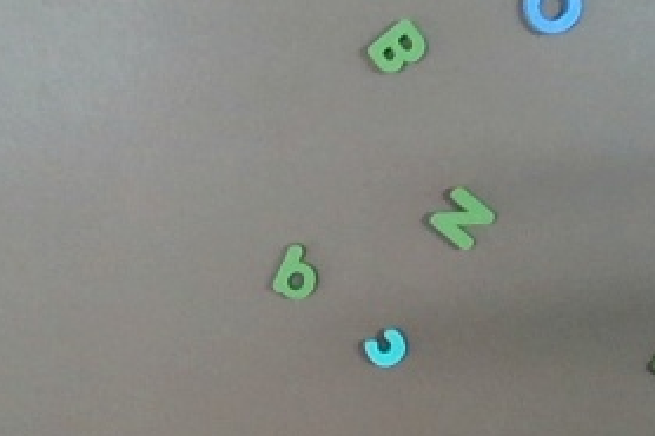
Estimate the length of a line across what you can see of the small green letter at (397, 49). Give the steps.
Physical span ~ 3.4 cm
Edge pixels: (379, 68), (419, 28)
Span in pixels = sqrt((419 - 379)**2 + (68 - 28)**2) = 57 px
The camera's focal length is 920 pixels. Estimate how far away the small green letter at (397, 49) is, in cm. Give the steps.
Depth = focal length * physical span / span in pixels = 920 * 3.4 / 57 = 54.9 cm
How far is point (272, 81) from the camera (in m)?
0.568
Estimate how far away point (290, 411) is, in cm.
60.7
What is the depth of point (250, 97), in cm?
57.0
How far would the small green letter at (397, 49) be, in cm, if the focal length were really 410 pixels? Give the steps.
Depth = focal length * physical span / span in pixels = 410 * 3.4 / 57 = 24.5 cm
